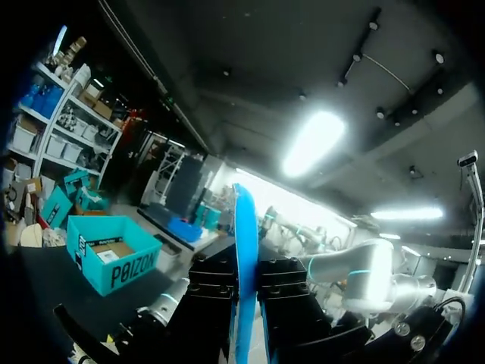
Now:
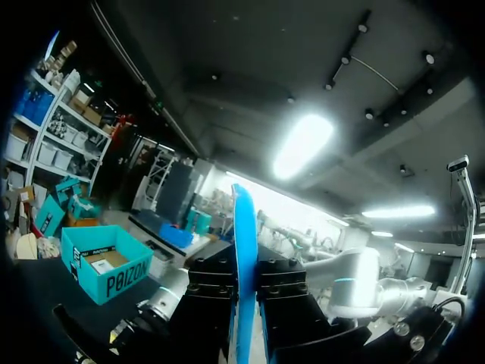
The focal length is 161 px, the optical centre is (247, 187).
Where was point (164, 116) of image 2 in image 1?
[175, 111]
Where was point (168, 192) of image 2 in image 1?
[178, 187]
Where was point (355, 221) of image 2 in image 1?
[363, 222]
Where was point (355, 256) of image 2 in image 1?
[370, 248]
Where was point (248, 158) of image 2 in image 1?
[258, 155]
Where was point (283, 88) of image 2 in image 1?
[294, 85]
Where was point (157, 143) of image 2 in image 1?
[167, 139]
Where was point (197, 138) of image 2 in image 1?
[208, 134]
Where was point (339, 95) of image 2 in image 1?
[351, 93]
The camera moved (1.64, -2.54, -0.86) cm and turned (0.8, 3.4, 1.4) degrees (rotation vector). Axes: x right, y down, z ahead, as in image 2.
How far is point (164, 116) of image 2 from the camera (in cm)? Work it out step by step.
Match in image 1: (175, 111)
Lens distortion: too large to triangulate
Estimated depth ≈ 354.2 cm
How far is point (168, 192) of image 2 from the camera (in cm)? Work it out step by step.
Match in image 1: (178, 187)
Lens distortion: too large to triangulate
Estimated depth ≈ 171.3 cm
